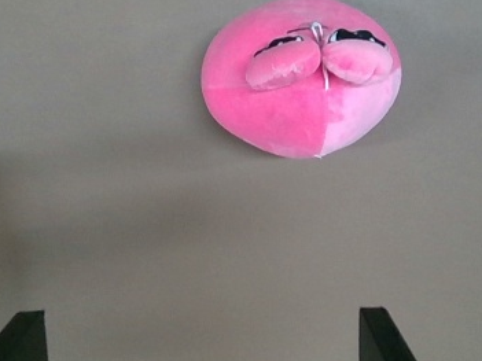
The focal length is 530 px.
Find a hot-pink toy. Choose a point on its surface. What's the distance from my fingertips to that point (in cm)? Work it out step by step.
Where the fingertips would meet: at (203, 319), depth ≈ 16.4 cm
Hot-pink toy: at (300, 76), depth ≈ 40.9 cm
Forward = object depth - fingertip depth = 40.9 - 16.4 = 24.5 cm
Right of the fingertips ≈ 5.8 cm
Down from the fingertips ≈ -9.8 cm
Total distance = √(forward² + right² + down²) = √(24.5² + 5.8² + (-9.8)²) = 27.0 cm
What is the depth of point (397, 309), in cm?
61.3
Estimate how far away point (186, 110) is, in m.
0.592
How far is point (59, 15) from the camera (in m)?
0.583
